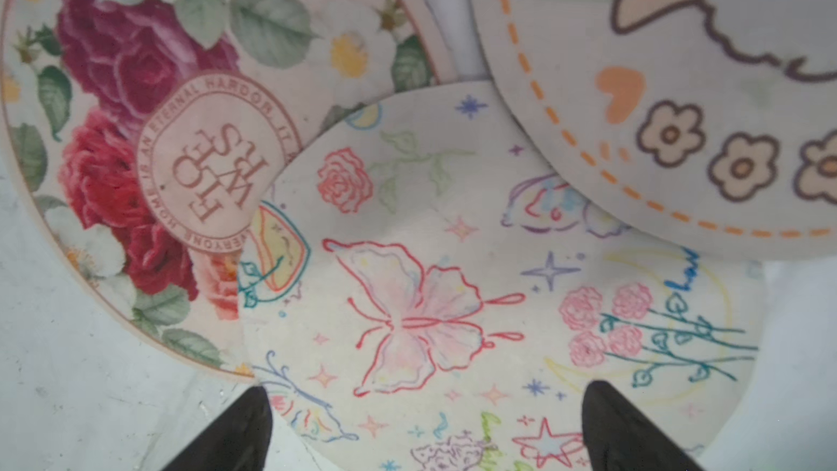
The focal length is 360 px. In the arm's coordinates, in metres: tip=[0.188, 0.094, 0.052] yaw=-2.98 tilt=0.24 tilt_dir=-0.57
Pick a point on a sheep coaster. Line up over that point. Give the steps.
Sheep coaster: pixel (696, 76)
Going straight down, the gripper lands at: (446, 312)
Error right in the image ~ 0.066 m
Error up in the image ~ 0.077 m
Image right, in the arm's axes = (cos(yaw), sin(yaw)) = (cos(-2.98), sin(-2.98)) = (-0.987, -0.161)
Image up, in the arm's axes = (-sin(yaw), cos(yaw)) = (0.161, -0.987)
Move = error right * image right + error up * image up = 0.066 * (-0.987, -0.161) + 0.077 * (0.161, -0.987) = (-0.053, -0.087) m
Goal = tip + move = (0.188, 0.094) + (-0.053, -0.087) = (0.135, 0.007) m
Distance to move = sqrt((-0.053)**2 + (-0.087)**2) = 0.102 m
Lined up already (within 0.02 m)? 0.102 >= 0.02, so no
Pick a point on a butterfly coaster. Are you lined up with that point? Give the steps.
Butterfly coaster: pixel (417, 306)
Going straight down, the gripper lands at: (446, 312)
Error right in the image ~ -0.011 m
Error up in the image ~ 0.002 m
Image right, in the arm's axes = (cos(yaw), sin(yaw)) = (cos(-2.98), sin(-2.98)) = (-0.987, -0.161)
Image up, in the arm's axes = (-sin(yaw), cos(yaw)) = (0.161, -0.987)
Move = error right * image right + error up * image up = -0.011 * (-0.987, -0.161) + 0.002 * (0.161, -0.987) = (0.011, 0.000) m
Goal = tip + move = (0.188, 0.094) + (0.011, 0.000) = (0.199, 0.094) m
Distance to move = sqrt(0.011**2 + 0.000**2) = 0.011 m
Lined up (within 0.02 m)? 0.011 < 0.02, so yes
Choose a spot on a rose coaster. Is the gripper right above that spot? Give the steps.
Rose coaster: pixel (138, 76)
Going straight down, the gripper lands at: (446, 312)
Error right in the image ~ -0.108 m
Error up in the image ~ 0.076 m
Image right, in the arm's axes = (cos(yaw), sin(yaw)) = (cos(-2.98), sin(-2.98)) = (-0.987, -0.161)
Image up, in the arm's axes = (-sin(yaw), cos(yaw)) = (0.161, -0.987)
Move = error right * image right + error up * image up = -0.108 * (-0.987, -0.161) + 0.076 * (0.161, -0.987) = (0.119, -0.058) m
Goal = tip + move = (0.188, 0.094) + (0.119, -0.058) = (0.307, 0.036) m
Distance to move = sqrt(0.119**2 + (-0.058)**2) = 0.132 m
Lined up (within 0.02 m)? 0.132 >= 0.02, so no
